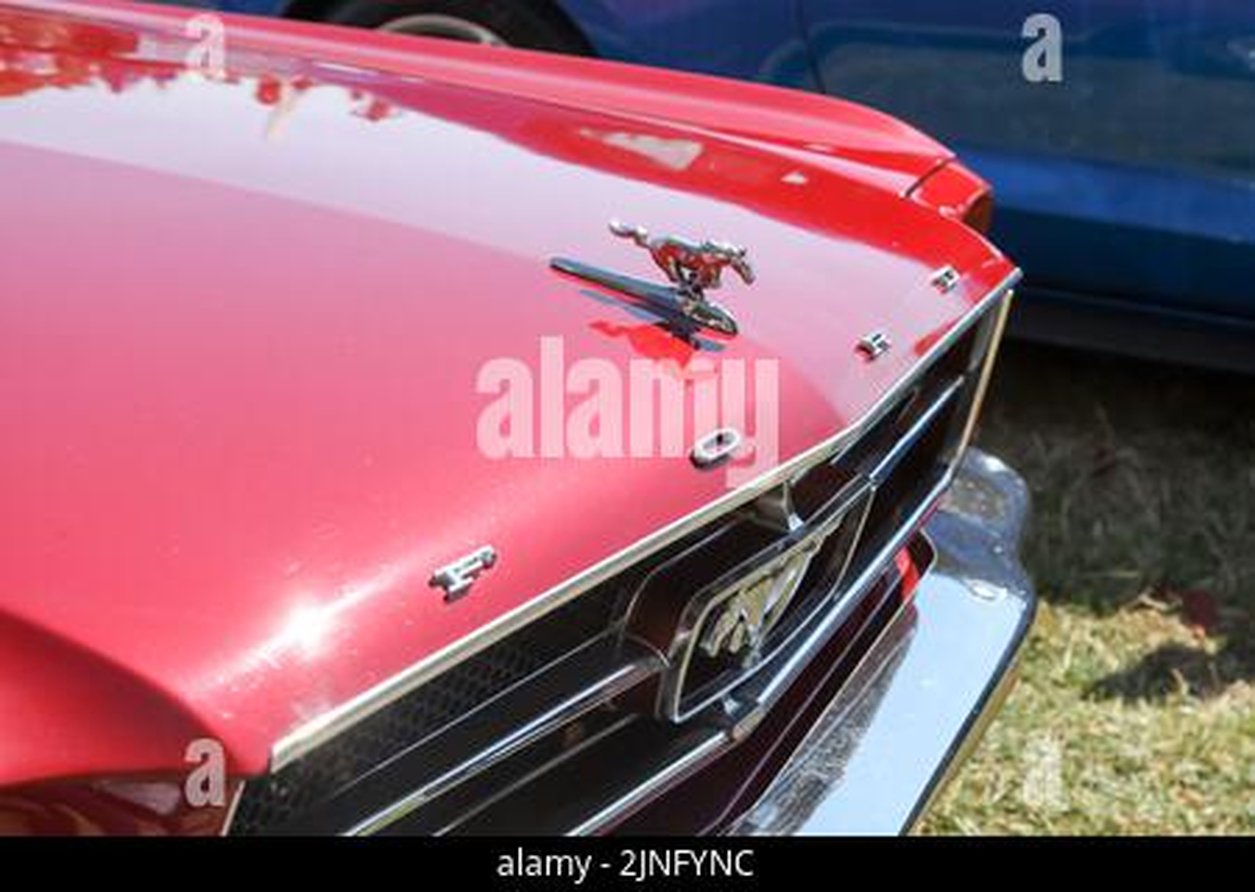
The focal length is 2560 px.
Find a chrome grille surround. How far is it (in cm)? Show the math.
Pixel: (623, 656)
Opposite edges: (232, 829), (1013, 282)
Size in pixels = √((1013 − 232)² + (829 − 282)²) = 954 px
Actual size ≈ 77.5 cm
Distance = focal length × actual size / size in pixels = 2560 × 77.5 / 954 = 208.0 cm
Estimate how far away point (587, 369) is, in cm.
210.6
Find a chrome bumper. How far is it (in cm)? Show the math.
Pixel: (918, 675)
Opposite edges: (824, 834), (1024, 486)
Size in pixels = √((1024 − 824)² + (834 − 486)²) = 401 px
Actual size ≈ 39.6 cm
Distance = focal length × actual size / size in pixels = 2560 × 39.6 / 401 = 252.8 cm
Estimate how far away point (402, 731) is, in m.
1.956
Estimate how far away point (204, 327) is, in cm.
206.3
